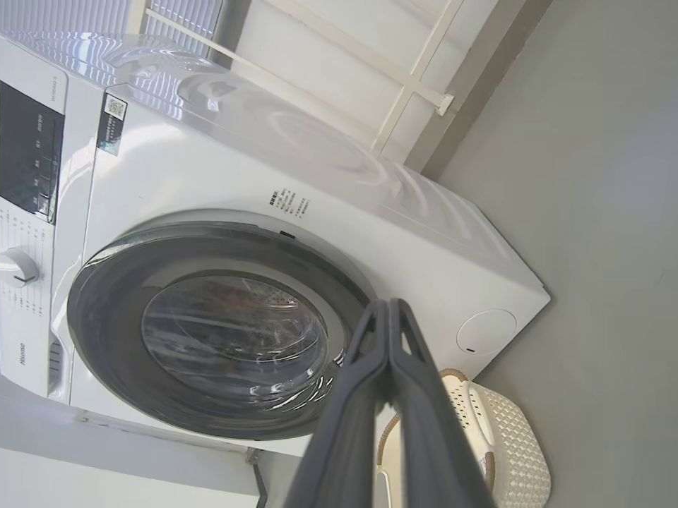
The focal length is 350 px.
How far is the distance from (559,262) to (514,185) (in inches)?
10.06

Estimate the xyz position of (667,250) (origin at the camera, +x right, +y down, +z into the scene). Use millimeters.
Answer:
(419, -5, 393)

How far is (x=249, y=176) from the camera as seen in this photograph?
1.315 feet

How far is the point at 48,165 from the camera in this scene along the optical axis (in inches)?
16.02

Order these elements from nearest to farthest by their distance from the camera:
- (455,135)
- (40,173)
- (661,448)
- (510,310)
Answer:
(661,448), (40,173), (510,310), (455,135)

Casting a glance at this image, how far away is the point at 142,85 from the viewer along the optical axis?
40.2cm

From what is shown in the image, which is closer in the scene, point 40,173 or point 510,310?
point 40,173

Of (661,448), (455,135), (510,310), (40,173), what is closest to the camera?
(661,448)

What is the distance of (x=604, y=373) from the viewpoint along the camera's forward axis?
41.7 centimetres

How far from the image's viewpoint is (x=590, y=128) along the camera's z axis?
590mm

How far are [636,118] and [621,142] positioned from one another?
0.041 m

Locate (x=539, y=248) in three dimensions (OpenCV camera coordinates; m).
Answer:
(0.368, -0.012, 0.604)

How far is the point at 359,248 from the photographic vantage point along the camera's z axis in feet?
1.486

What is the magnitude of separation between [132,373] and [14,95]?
40.1 centimetres

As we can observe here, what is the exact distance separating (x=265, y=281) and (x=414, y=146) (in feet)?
2.942

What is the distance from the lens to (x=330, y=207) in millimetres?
419

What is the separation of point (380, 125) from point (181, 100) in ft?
2.706

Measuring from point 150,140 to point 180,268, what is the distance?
15.3 cm

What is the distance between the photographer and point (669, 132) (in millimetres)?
437

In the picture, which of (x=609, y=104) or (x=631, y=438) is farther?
(x=609, y=104)

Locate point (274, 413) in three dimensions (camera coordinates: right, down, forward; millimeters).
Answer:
(-115, 285, 633)

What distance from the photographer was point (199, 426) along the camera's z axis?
60.2 cm

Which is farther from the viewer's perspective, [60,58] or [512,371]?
[512,371]
